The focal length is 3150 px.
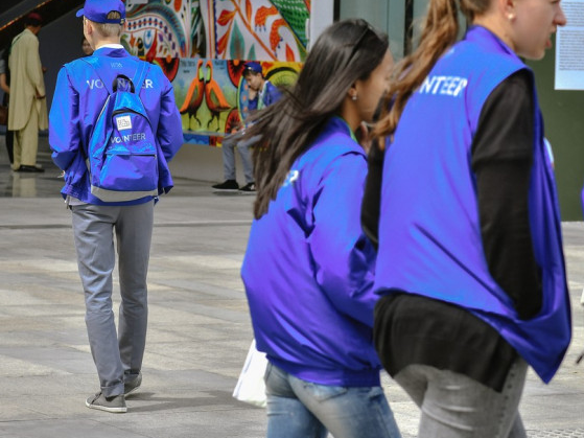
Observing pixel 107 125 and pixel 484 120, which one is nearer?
pixel 484 120

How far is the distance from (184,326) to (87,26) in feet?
14.7

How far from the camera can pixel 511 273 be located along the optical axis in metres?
5.97

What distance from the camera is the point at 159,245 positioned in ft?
86.9

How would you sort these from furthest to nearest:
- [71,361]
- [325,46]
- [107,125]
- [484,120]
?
[71,361] > [107,125] > [325,46] > [484,120]

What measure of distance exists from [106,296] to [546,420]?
198 centimetres

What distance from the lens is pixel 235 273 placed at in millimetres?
23105

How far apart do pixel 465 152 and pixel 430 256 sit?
0.72 feet

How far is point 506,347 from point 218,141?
114 ft

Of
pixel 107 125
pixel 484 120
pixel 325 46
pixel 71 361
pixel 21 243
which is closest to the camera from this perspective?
pixel 484 120

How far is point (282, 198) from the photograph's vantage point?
23.4 ft

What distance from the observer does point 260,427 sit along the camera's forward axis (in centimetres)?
1291

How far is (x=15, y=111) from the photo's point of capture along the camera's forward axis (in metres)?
43.2

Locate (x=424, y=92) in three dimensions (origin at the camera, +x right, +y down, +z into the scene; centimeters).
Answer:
(27, -26, 638)

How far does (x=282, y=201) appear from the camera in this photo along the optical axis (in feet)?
23.4

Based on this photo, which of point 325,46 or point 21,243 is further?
point 21,243

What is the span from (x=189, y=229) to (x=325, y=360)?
22267 millimetres

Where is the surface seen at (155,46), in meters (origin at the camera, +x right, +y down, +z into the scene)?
(-1.88, -2.37, 43.22)

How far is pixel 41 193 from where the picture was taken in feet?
119

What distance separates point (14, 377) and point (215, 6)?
26.4 meters

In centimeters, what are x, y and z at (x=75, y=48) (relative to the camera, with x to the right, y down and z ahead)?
(-407, -320, 5921)

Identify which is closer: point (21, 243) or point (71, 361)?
point (71, 361)

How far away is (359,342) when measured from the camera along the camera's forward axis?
6947 millimetres
